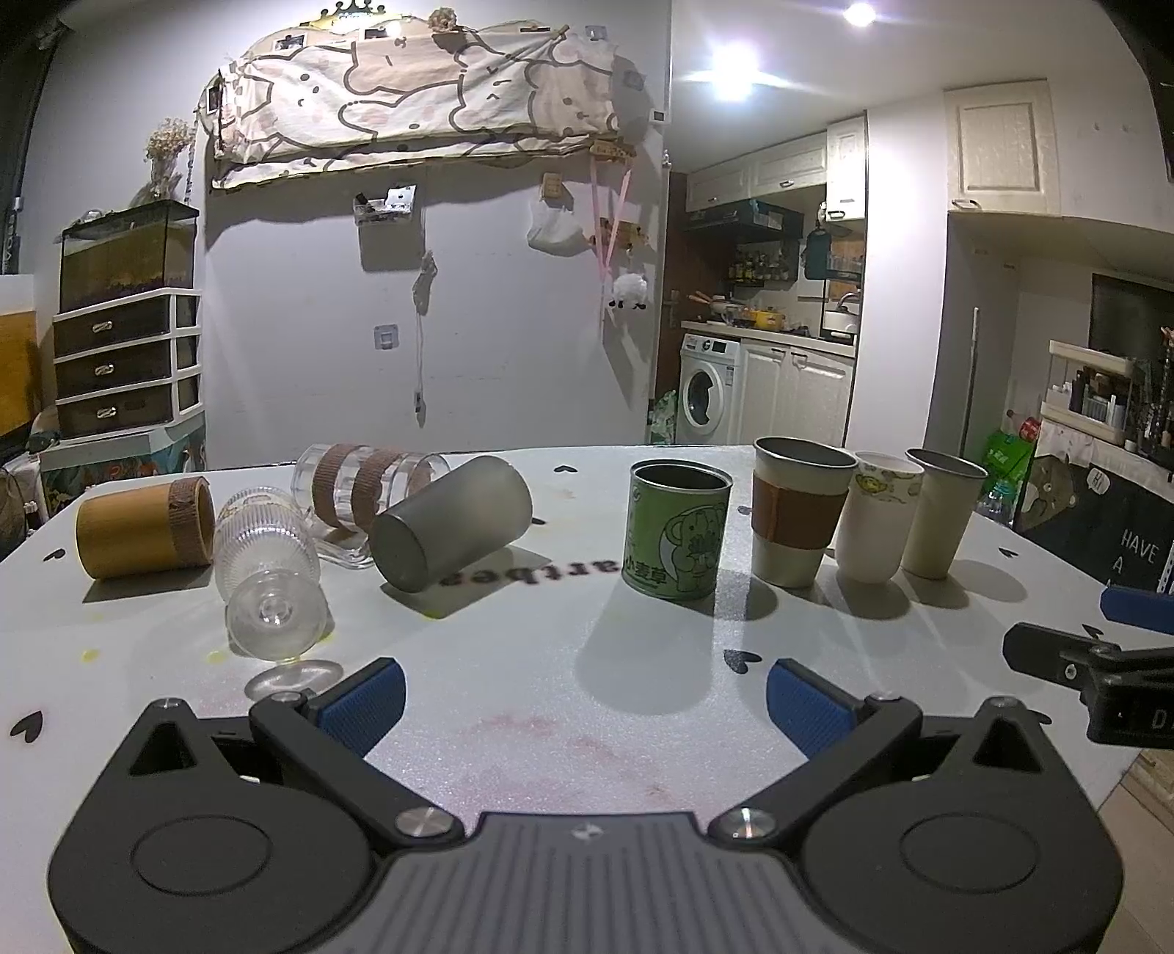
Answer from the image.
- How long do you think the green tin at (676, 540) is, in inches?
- 4.1 in
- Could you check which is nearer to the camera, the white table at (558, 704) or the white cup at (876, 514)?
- The white table
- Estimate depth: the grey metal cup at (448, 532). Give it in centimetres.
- 36.2 cm
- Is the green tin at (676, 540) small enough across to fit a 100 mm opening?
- Yes
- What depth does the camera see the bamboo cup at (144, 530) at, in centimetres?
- 31.9 cm
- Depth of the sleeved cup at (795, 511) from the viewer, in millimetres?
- 373 mm
